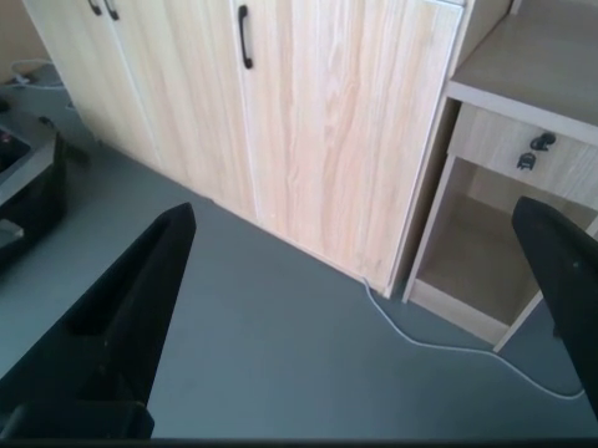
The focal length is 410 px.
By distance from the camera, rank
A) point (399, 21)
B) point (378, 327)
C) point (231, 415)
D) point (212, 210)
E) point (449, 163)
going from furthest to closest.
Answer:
1. point (212, 210)
2. point (378, 327)
3. point (231, 415)
4. point (449, 163)
5. point (399, 21)

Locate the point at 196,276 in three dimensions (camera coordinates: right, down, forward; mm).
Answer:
(-280, 148, 1165)

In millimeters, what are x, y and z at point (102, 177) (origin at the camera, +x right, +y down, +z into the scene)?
(-630, -152, 1373)

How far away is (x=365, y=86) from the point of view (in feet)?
2.358

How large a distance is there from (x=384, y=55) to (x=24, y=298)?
1.083 meters

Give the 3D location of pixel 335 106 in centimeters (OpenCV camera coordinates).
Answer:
(7.3, -22.2, 78.1)

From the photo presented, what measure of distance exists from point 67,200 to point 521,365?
137.5 centimetres

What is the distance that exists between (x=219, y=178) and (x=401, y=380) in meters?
0.711

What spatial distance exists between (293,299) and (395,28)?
0.721m

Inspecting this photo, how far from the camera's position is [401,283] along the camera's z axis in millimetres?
1101

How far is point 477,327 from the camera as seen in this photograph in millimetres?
1015

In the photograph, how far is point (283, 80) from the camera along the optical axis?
0.813m

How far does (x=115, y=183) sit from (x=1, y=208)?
0.351m

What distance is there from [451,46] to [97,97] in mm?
1055

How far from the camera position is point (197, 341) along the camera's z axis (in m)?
1.054

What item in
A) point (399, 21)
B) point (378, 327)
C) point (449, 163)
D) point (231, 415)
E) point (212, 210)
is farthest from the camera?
point (212, 210)

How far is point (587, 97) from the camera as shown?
605 mm

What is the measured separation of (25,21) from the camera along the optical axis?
1657 mm

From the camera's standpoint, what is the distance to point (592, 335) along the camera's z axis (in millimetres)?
90

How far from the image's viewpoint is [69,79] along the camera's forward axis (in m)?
1.280

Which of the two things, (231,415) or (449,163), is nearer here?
(449,163)

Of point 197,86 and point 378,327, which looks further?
point 378,327

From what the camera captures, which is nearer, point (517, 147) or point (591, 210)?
point (517, 147)
